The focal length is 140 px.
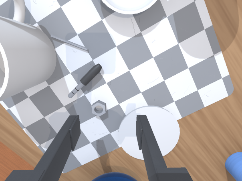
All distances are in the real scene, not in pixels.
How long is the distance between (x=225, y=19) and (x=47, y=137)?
0.306 m

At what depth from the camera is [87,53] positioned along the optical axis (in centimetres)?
19.2

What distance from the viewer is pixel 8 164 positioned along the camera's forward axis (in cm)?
53.3

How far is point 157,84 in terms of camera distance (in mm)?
205

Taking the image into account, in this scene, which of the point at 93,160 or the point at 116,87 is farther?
the point at 93,160

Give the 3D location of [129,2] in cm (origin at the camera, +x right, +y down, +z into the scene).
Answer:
(1.1, -10.6, 17.1)

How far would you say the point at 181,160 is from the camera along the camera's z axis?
0.245 metres

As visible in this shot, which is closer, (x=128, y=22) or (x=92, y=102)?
(x=128, y=22)

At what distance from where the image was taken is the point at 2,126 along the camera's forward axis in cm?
22.3

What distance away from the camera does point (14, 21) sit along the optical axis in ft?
0.470

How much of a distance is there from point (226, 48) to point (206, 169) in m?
0.205

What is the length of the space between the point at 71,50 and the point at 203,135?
241 millimetres

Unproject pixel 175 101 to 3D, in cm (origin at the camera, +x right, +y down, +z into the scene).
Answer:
(8.2, 1.6, 21.3)

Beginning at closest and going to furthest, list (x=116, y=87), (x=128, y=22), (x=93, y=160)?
(x=128, y=22) < (x=116, y=87) < (x=93, y=160)

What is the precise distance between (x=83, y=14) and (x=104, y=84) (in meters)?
0.094

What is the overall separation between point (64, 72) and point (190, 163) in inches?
10.00

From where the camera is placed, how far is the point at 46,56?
167 millimetres

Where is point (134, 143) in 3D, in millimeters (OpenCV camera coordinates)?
(22, 85, 228)

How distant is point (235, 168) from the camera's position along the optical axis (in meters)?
0.226

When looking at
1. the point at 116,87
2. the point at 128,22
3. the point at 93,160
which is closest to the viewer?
the point at 128,22

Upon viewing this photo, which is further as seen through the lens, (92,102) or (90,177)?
(90,177)

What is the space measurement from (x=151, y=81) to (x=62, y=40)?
0.431 feet

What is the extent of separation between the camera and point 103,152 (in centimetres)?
23.8
